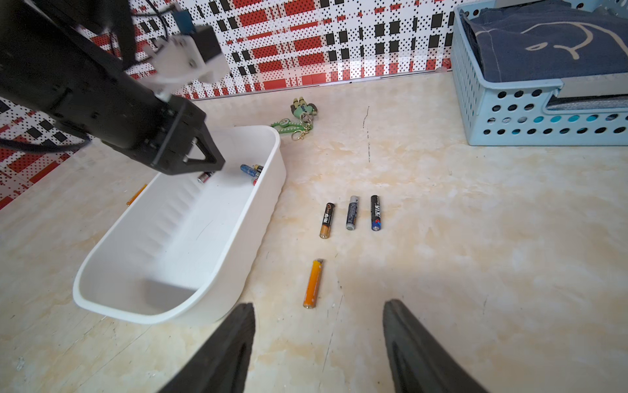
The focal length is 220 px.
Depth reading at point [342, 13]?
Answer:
Roughly 46.8 centimetres.
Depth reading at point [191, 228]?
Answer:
Roughly 31.2 centimetres.
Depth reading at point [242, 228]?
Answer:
Roughly 21.5 centimetres.
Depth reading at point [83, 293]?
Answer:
Roughly 20.2 centimetres.
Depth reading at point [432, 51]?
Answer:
Roughly 47.4 centimetres.
